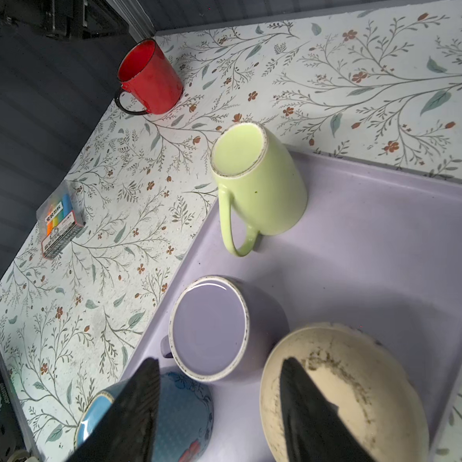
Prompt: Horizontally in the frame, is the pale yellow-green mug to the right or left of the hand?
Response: Right.

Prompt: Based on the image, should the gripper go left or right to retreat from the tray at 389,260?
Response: Left.

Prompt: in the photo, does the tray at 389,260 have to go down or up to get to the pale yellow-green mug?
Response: Up.

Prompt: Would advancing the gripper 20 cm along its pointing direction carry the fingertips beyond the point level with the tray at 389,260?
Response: Yes.

